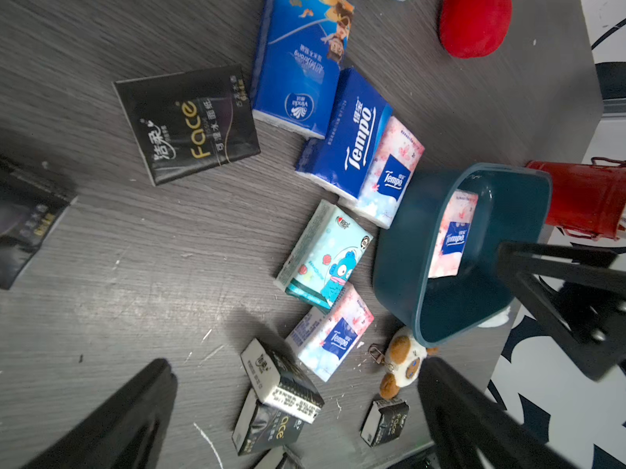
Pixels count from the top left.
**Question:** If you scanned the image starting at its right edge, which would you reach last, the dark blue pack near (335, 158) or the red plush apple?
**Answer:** the dark blue pack

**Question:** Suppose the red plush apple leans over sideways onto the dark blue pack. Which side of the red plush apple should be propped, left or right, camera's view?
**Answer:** left

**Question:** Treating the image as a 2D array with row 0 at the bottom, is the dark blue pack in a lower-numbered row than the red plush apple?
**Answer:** yes

